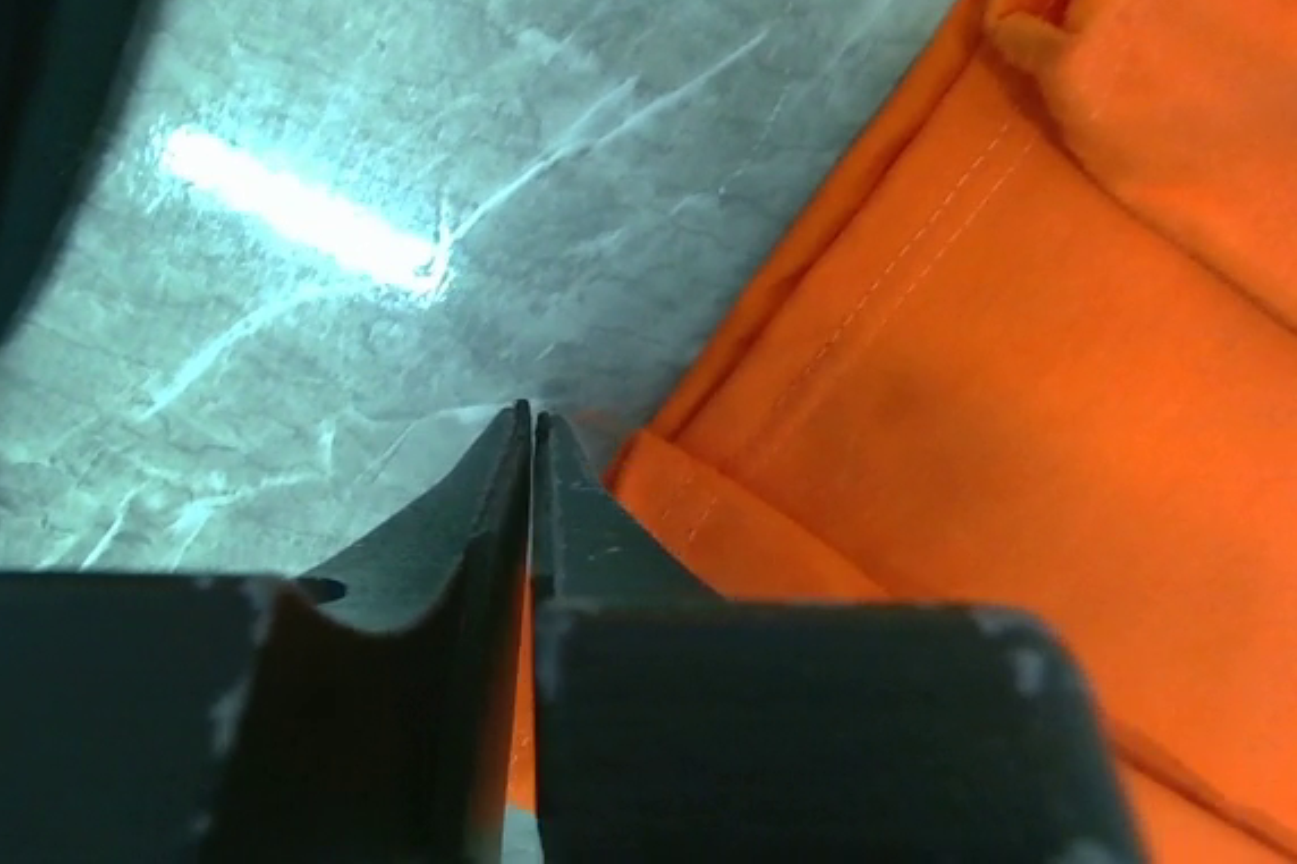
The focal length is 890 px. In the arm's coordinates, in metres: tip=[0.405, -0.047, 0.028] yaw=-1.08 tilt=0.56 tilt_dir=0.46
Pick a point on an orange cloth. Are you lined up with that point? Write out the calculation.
Orange cloth: pixel (1003, 382)
Going straight down, the gripper lands at: (535, 394)
Error right in the image: about 0.085 m
Error up in the image: about 0.004 m
Image right, in the arm's axes = (cos(yaw), sin(yaw)) = (cos(-1.08), sin(-1.08)) = (0.471, -0.882)
Image up, in the arm's axes = (-sin(yaw), cos(yaw)) = (0.882, 0.471)
Move = error right * image right + error up * image up = 0.085 * (0.471, -0.882) + 0.004 * (0.882, 0.471) = (0.044, -0.073) m
New position = tip + move = (0.405, -0.047) + (0.044, -0.073) = (0.449, -0.120) m
Length of the move = sqrt(0.044^2 + (-0.073)^2) = 0.085 m
Lined up (within 0.02 m)? 0.085 >= 0.02, so no
